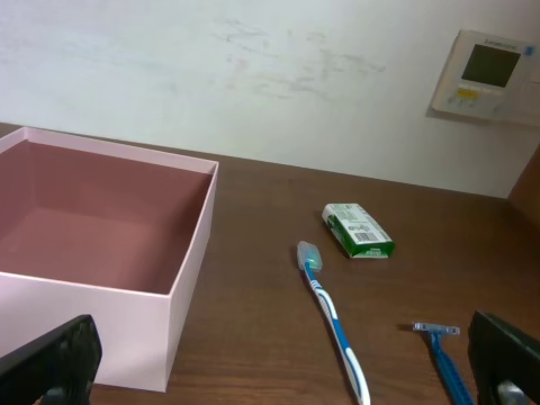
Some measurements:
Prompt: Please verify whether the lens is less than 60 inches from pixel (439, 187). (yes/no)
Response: yes

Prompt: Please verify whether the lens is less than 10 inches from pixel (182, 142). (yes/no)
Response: no

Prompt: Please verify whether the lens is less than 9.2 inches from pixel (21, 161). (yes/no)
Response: no

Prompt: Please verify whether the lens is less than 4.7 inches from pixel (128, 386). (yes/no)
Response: no

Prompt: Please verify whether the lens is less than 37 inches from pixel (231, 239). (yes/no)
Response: yes

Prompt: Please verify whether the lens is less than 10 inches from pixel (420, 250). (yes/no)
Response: no

